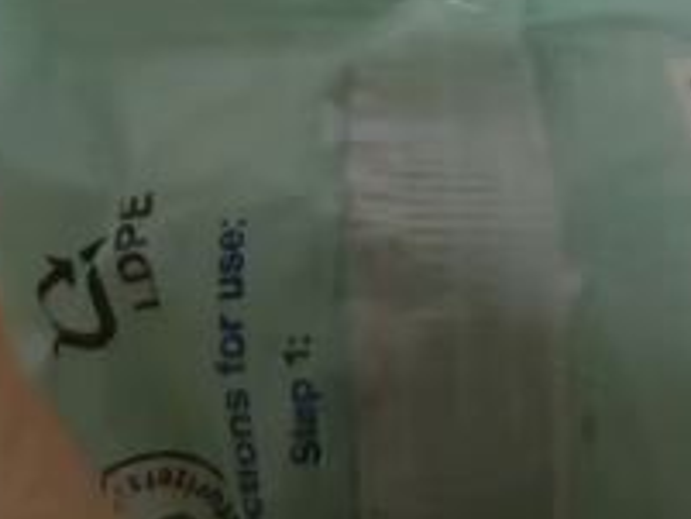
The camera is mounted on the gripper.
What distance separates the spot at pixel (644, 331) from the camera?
~8 centimetres
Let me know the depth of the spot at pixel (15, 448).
~26 centimetres
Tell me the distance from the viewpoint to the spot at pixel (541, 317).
~8 centimetres
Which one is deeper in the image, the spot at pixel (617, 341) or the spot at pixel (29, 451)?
the spot at pixel (29, 451)
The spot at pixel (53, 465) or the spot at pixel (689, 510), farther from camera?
the spot at pixel (53, 465)
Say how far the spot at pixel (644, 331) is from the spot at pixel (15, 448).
~21 centimetres
